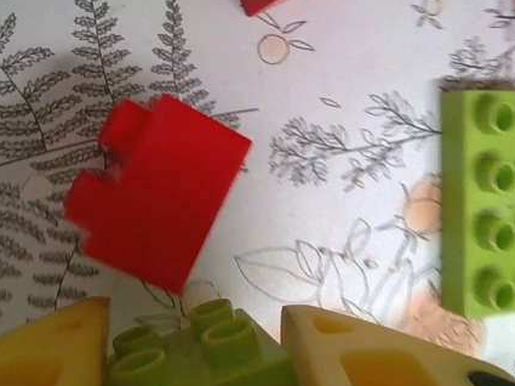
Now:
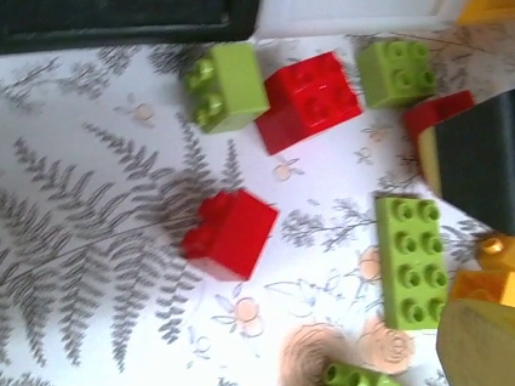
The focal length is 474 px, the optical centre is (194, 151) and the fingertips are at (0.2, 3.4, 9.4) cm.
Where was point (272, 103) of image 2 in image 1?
out of view
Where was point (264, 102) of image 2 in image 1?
out of view
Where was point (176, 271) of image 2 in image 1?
[63, 245]
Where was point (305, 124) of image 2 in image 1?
out of view
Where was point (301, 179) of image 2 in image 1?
[307, 59]
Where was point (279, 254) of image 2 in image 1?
[263, 200]
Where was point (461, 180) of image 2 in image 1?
out of view
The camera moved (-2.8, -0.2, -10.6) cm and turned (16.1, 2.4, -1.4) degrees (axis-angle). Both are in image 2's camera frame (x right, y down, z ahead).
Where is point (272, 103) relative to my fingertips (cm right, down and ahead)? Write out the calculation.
Match in image 1: out of view, so can't triangulate
Depth by eye ≈ 21.4 cm
Right of the camera = (x − centre x) × depth ÷ focal length = (272 − 194) × 21.4 ÷ 474 = 3.5 cm
Down from the camera = (y − centre y) × depth ÷ focal length = (103 − 151) × 21.4 ÷ 474 = -2.2 cm
From the fingertips = (right, down, depth) − fingertips = (3.5, -2.2, 21.4) − (0.2, 3.4, 9.4) = (3.3, -5.6, 12.0) cm
Between the fingers? no
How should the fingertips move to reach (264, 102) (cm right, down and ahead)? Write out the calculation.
Match in image 1: out of view, so can't triangulate
Depth by eye ≈ 20.2 cm
Right of the camera = (x − centre x) × depth ÷ focal length = (264 − 194) × 20.2 ÷ 474 = 3.0 cm
Down from the camera = (y − centre y) × depth ÷ focal length = (102 − 151) × 20.2 ÷ 474 = -2.1 cm
From the fingertips = (right, down, depth) − fingertips = (3.0, -2.1, 20.2) − (0.2, 3.4, 9.4) = (2.8, -5.5, 10.8) cm
Between the fingers? no
